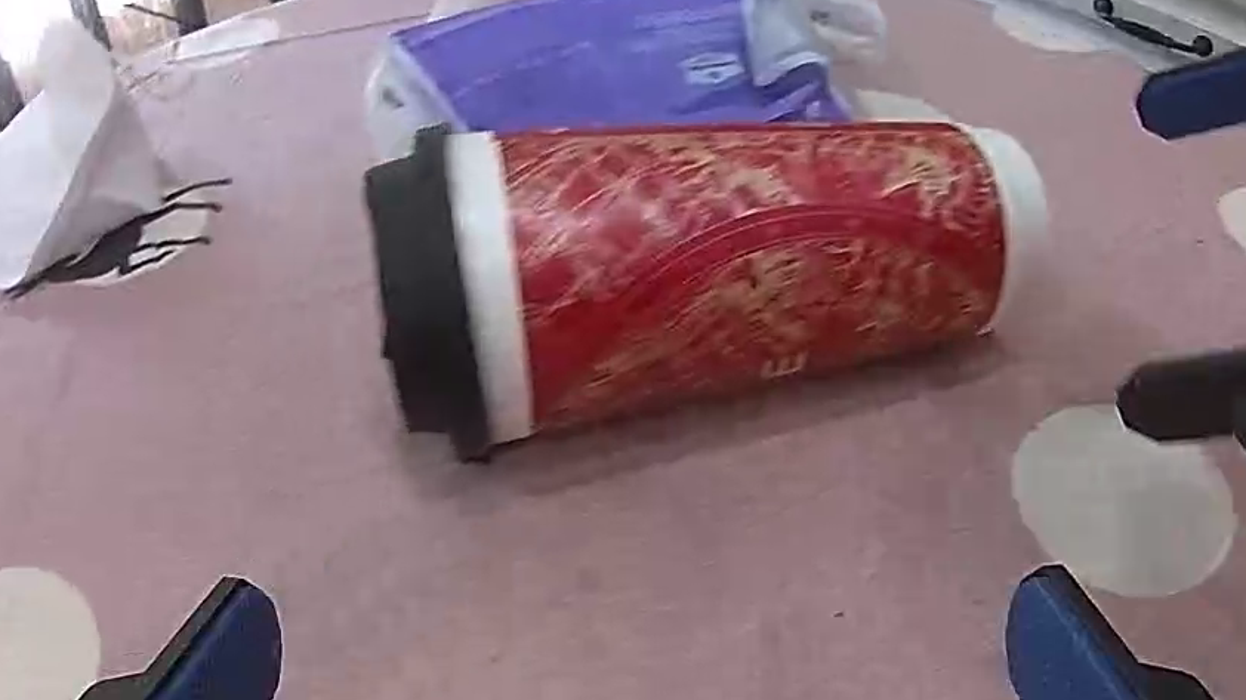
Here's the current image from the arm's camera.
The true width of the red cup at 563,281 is 7 cm.
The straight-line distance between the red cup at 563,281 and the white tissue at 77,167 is 23 cm.
